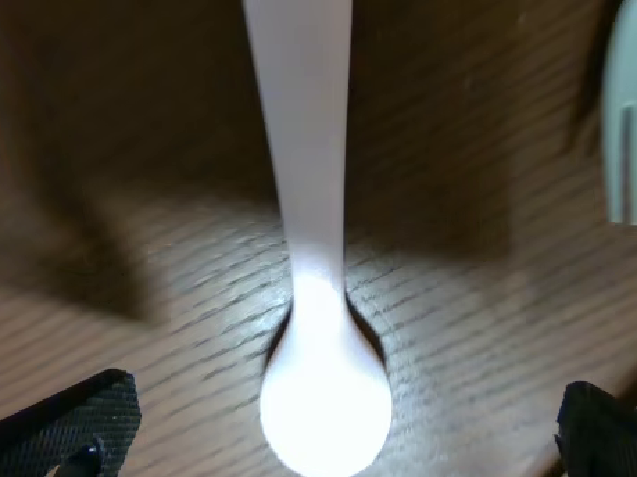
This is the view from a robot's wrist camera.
distance from fingertips to the white spoon located at <325, 400> = 2.4 cm.
